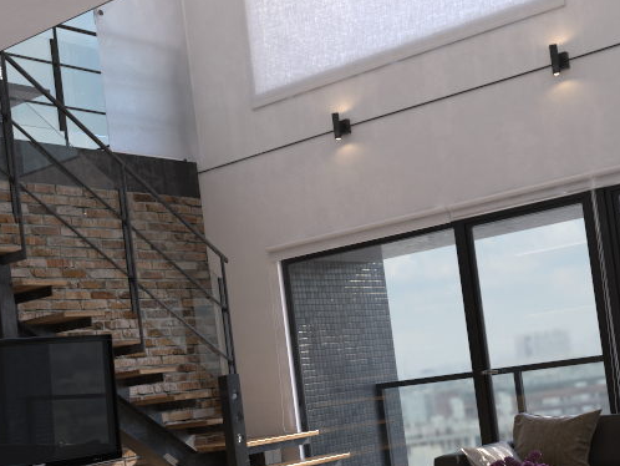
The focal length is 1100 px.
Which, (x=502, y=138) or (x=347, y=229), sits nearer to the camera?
(x=502, y=138)

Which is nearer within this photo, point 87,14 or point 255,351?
point 255,351

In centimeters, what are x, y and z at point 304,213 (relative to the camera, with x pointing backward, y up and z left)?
(-821, 14, 4)

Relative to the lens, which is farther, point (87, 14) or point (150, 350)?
point (87, 14)

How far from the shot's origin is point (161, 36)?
8.79m

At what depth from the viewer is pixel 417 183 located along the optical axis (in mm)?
7598

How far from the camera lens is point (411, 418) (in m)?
7.63

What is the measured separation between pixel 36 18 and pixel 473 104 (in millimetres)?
4378

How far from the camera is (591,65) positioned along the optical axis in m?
6.83

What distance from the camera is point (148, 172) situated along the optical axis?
27.8ft

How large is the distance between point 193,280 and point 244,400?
5.40 feet

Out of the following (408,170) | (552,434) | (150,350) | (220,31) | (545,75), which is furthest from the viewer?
(220,31)

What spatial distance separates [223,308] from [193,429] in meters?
0.89

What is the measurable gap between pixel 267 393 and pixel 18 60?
2.97 metres

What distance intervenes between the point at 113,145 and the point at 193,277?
1461mm

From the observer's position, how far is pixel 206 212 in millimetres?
8836

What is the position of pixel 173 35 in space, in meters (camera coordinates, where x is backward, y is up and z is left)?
(-8.91, 1.54, 1.06)

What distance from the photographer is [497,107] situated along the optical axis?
285 inches

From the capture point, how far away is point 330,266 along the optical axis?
813cm

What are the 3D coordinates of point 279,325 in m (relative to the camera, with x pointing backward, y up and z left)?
(-8.32, -0.70, 0.23)

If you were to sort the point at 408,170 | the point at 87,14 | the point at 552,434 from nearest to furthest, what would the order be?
the point at 552,434 < the point at 408,170 < the point at 87,14

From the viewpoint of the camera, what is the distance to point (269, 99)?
27.7 feet

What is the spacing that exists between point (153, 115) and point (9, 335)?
277 cm
